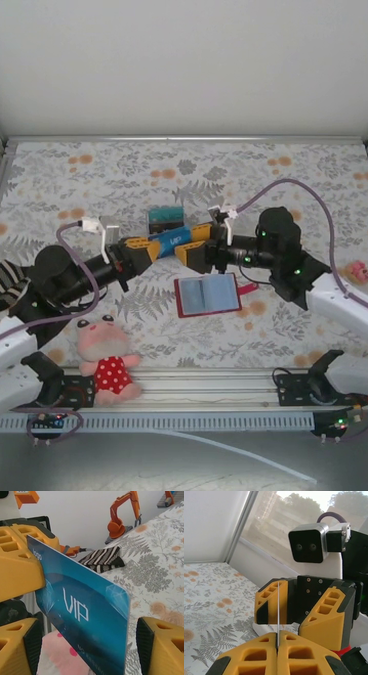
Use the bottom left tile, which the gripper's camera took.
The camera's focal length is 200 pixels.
Centering the claw on the card located at (77, 611) means moving it 5 mm left and 8 mm up.
